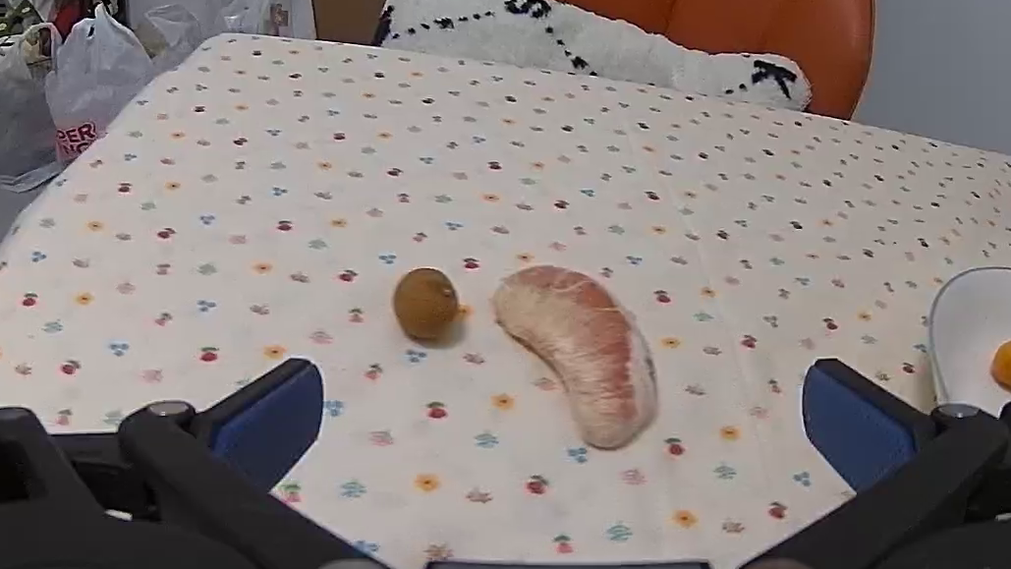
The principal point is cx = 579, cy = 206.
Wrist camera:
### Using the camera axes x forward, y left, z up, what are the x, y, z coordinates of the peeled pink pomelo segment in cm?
(27.2, -0.6, -6.2)

